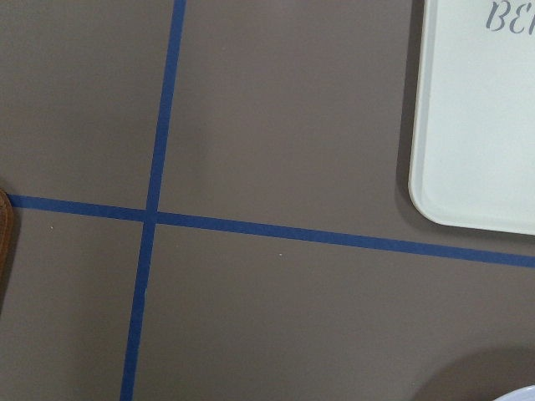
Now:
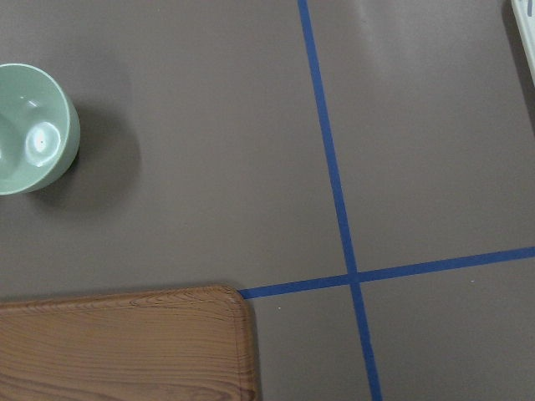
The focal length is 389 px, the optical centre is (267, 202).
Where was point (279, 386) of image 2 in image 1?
[25, 316]
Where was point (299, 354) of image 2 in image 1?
[60, 286]
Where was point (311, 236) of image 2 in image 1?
[117, 154]
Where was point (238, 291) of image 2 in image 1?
[7, 195]
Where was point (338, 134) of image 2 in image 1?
[187, 46]
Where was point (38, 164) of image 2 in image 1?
out of view
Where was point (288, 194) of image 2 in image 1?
[105, 98]
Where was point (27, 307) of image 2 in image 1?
out of view
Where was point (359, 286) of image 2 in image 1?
[154, 225]
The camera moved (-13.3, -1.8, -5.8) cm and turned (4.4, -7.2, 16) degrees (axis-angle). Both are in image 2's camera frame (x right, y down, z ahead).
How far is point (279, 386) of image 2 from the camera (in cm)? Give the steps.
Match in image 1: (25, 316)
Lens distortion: small
Without the rotation = (25, 316) rotated by (-4.4, 7.2, -16) degrees = (124, 395)
Parallax in x = 124 - 279 = -155 px
Pixels from centre = 124 - 267 = -143 px
Depth = (focal length * move right - pixels from centre * move ahead) / parallax = (389 * (-13.3) - (-143) * (-5.8)) / (-155) = (-5173.7 - 829.4) / (-155) = -6003.1 / (-155) = 38.7 cm
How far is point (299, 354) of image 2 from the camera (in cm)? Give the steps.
Match in image 1: (60, 286)
Lens distortion: small
Without the rotation = (60, 286) rotated by (-4.4, 7.2, -16) degrees = (148, 358)
Parallax in x = 148 - 299 = -151 px
Pixels from centre = 148 - 267 = -119 px
Depth = (focal length * move right - pixels from centre * move ahead) / parallax = (389 * (-13.3) - (-119) * (-5.8)) / (-151) = (-5173.7 - 690.2) / (-151) = -5863.9 / (-151) = 38.8 cm
